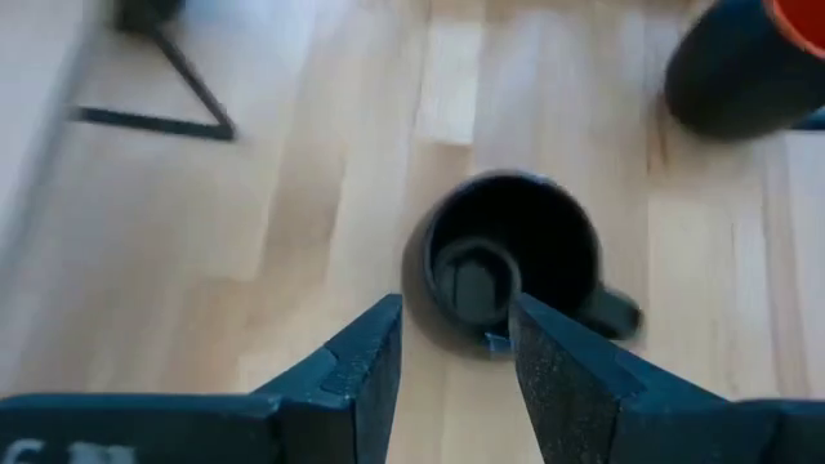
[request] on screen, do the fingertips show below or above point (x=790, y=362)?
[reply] above
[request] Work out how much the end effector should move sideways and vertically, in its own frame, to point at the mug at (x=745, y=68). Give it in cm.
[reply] right by 20.2 cm / up by 6.6 cm
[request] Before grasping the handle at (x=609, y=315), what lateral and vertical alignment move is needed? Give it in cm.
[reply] right by 9.3 cm / down by 6.0 cm
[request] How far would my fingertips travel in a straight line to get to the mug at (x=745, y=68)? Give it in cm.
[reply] 28.7 cm
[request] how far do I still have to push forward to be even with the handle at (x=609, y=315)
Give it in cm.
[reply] 9.9 cm
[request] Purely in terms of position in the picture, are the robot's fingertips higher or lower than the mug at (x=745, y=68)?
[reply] lower
